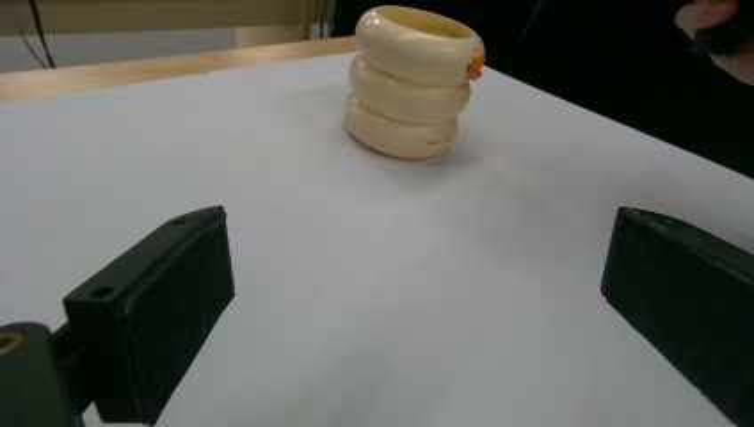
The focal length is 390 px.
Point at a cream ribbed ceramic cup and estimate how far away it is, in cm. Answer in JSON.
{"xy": [417, 61], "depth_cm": 27.1}
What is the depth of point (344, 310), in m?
0.200
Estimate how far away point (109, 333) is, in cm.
5.9
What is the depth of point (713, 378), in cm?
7.0
